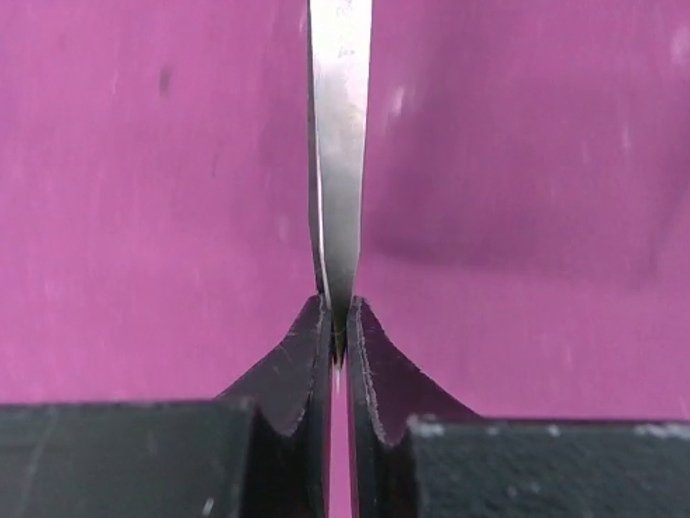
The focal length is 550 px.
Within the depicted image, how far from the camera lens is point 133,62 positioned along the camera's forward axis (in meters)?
0.152

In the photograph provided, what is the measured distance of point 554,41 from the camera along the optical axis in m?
0.128

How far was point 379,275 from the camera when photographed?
171 mm

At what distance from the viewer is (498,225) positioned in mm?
155

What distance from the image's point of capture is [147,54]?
15.0 cm

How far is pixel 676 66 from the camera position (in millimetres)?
126

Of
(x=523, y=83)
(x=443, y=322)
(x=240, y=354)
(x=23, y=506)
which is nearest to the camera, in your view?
(x=23, y=506)

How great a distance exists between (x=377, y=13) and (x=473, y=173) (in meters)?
0.048

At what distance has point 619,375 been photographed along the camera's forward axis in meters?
0.172

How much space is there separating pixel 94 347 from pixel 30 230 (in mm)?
51

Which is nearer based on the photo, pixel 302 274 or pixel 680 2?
pixel 680 2

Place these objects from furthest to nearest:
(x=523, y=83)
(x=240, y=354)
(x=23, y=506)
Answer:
(x=240, y=354) > (x=523, y=83) > (x=23, y=506)

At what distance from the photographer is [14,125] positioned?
171mm

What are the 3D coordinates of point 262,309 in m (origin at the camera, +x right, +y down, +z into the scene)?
(-0.028, 0.017, 0.188)

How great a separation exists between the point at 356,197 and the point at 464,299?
0.055 m

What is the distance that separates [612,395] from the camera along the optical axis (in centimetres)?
17.7

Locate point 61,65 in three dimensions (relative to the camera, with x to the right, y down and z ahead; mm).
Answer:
(-83, -56, 158)

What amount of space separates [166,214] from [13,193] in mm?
56

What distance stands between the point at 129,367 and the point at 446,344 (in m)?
0.123

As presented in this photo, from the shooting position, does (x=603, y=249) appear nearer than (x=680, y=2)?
No

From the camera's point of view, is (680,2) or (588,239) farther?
(588,239)

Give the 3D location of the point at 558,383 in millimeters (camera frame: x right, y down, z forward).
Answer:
(69, 40, 178)

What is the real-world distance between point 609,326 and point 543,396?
34mm
